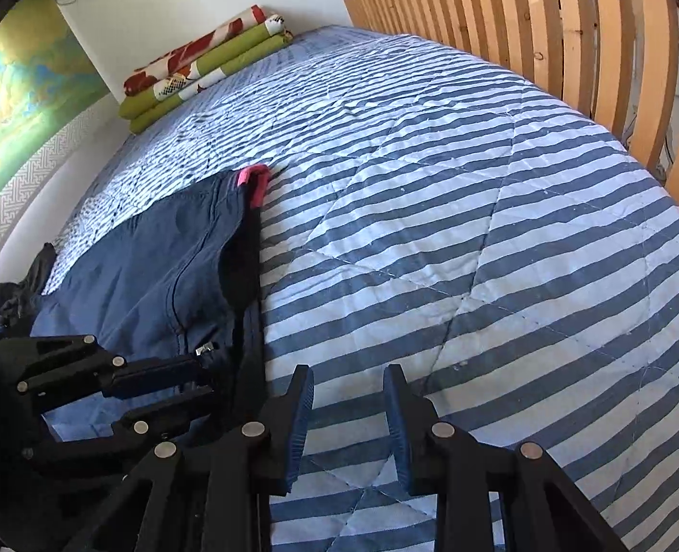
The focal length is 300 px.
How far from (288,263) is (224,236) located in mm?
55

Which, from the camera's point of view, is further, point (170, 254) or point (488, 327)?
point (170, 254)

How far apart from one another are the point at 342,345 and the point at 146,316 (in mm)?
142

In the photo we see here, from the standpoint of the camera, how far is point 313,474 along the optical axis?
0.339ft

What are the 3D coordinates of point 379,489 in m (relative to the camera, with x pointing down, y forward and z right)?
(0.083, 0.092, 0.015)

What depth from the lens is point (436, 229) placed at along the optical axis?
0.497ft

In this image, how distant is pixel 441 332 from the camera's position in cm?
12.0

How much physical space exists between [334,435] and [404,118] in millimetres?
241

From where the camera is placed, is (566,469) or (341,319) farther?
(341,319)

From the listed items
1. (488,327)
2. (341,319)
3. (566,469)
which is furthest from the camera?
(341,319)

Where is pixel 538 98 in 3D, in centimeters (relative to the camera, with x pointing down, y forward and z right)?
(-17.7, 19.8, 19.0)

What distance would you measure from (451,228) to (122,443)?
0.179 metres

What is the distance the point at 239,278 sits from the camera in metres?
0.166

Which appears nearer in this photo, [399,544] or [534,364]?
[399,544]

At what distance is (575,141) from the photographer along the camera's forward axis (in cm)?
15.5

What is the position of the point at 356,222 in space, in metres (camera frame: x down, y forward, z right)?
(-0.032, 0.173, 0.010)

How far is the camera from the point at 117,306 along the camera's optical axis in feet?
0.689

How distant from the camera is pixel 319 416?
11.8 centimetres

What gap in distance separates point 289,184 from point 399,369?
0.169m

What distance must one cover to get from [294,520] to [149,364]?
0.095m

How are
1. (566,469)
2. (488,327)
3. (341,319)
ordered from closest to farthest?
(566,469)
(488,327)
(341,319)

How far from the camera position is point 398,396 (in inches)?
3.59

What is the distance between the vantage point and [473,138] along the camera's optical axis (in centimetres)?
18.8
